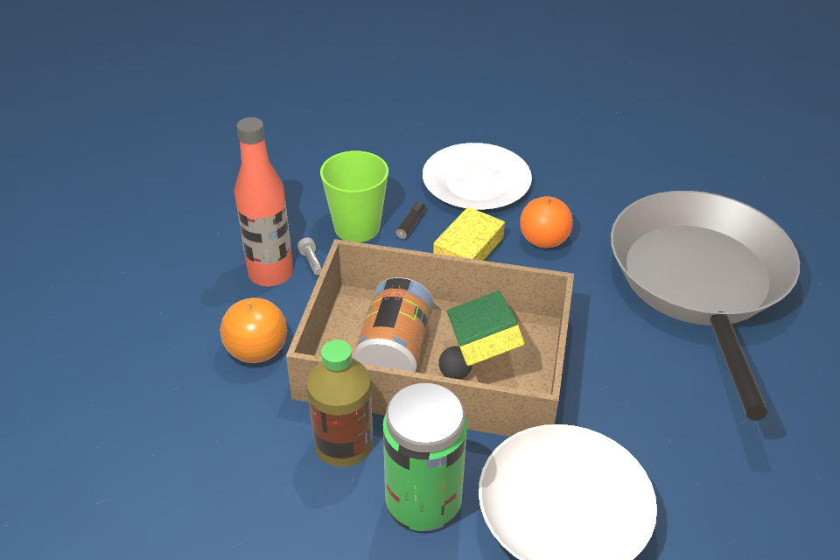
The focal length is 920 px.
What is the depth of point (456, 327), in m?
1.045
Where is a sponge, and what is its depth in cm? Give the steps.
Location: (485, 328)
Edges: (457, 338), (513, 316)
Size in the image = √((513 - 457)² + (338 - 316)²) = 60 px
True size ≈ 6.7 cm
Depth = focal length × true size / size in the image = 920 × 6.7 / 60 = 102.7 cm
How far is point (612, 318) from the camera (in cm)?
116.0
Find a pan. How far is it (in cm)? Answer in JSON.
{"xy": [707, 268], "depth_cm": 122.2}
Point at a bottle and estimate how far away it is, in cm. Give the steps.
Location: (340, 406)
Edges: (310, 406), (370, 400)
Size in the image = √((370 - 310)² + (406 - 400)²) = 60 px
True size ≈ 6.2 cm
Depth = focal length × true size / size in the image = 920 × 6.2 / 60 = 95.1 cm
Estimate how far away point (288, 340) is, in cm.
112.7
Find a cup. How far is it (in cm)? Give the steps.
Location: (360, 206)
Edges: (325, 191), (384, 200)
Size in the image = √((384 - 325)² + (200 - 191)²) = 60 px
True size ≈ 7.9 cm
Depth = focal length × true size / size in the image = 920 × 7.9 / 60 = 121.1 cm
